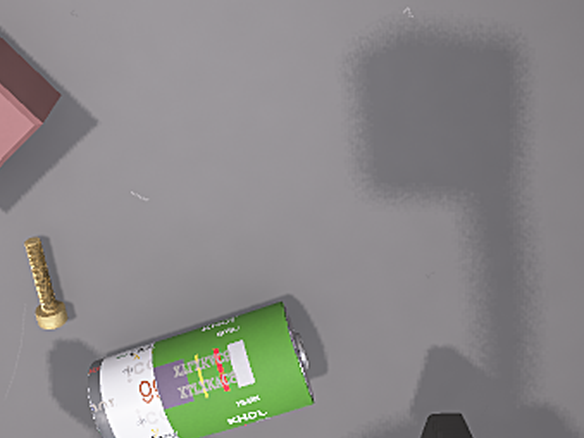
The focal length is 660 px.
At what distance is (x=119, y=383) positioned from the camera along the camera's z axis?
0.478 ft

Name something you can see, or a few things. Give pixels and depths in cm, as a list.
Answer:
- bolt [49,306]: 15.0 cm
- battery [200,381]: 14.4 cm

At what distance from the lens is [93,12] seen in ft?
0.422

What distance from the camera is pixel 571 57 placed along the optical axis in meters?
0.149

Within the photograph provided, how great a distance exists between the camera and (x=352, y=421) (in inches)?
7.36

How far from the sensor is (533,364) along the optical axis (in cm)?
18.9

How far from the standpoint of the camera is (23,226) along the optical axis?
0.478 feet

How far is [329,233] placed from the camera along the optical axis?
159 millimetres

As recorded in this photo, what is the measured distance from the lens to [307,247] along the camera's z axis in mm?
160
